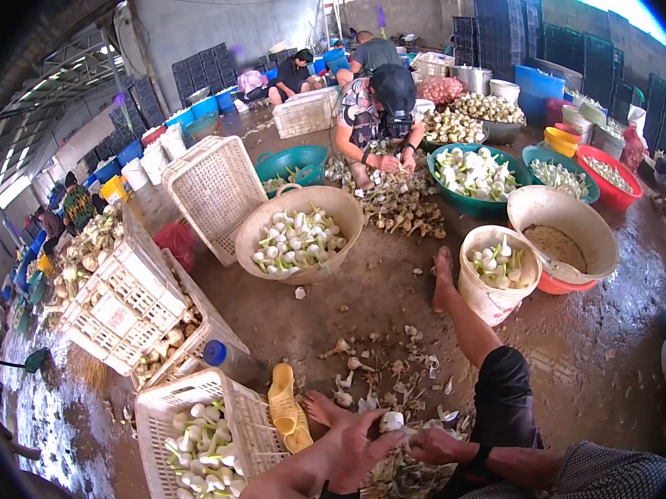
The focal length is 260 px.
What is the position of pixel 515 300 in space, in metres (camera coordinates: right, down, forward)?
(0.524, 0.145, 0.591)

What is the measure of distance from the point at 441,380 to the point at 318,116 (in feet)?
7.952

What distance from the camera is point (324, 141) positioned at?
2.126 meters

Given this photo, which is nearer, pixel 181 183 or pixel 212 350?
pixel 212 350

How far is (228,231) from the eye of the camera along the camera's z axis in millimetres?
1378

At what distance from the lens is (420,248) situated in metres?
1.050

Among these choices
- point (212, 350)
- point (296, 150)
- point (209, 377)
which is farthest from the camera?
point (296, 150)

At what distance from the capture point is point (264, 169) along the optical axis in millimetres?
1715

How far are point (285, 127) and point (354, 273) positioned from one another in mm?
1984

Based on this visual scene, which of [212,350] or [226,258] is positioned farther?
[226,258]

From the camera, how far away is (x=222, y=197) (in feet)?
4.325

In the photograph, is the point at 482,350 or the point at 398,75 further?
the point at 398,75

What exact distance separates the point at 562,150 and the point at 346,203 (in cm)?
159.9

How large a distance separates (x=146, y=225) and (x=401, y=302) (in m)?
2.472

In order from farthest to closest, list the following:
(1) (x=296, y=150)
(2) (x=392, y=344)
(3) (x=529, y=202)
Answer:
(1) (x=296, y=150) > (3) (x=529, y=202) > (2) (x=392, y=344)

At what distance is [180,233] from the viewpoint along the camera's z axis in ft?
3.596

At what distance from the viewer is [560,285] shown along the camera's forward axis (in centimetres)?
64.9

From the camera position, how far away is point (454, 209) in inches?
44.87

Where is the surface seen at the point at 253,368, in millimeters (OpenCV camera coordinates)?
(-244, 358, 687)

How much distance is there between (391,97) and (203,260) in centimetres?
133.6

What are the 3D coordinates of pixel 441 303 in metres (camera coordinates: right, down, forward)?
(0.375, 0.186, 0.813)

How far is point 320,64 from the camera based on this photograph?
5575 millimetres

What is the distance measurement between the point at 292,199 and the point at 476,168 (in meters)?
0.933
